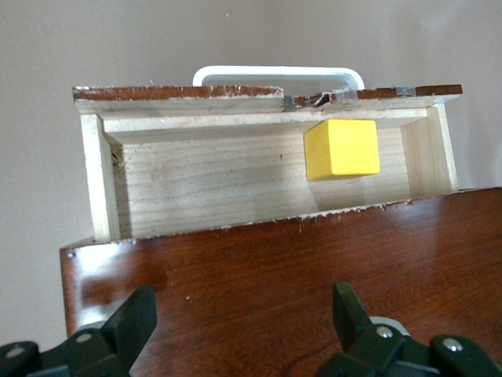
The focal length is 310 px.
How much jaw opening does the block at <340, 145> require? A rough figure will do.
66 millimetres
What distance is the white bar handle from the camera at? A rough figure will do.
254 millimetres
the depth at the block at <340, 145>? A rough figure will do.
262 millimetres
